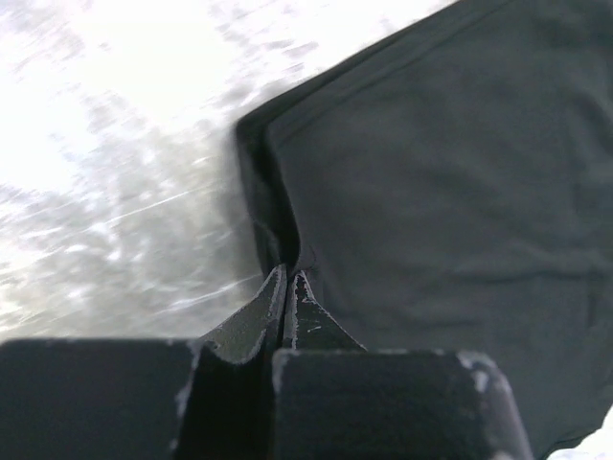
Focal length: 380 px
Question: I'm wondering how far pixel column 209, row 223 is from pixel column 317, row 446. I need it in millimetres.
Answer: They're about 201 mm apart.

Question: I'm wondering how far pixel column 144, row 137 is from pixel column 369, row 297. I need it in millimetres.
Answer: They're about 191 mm apart.

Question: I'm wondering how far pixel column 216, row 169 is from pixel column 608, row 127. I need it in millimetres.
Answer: They're about 365 mm apart.

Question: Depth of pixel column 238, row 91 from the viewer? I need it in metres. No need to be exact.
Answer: Close to 0.20 m.

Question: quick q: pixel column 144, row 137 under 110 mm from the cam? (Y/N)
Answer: N

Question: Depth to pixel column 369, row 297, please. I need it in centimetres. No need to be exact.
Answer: Roughly 29 cm.

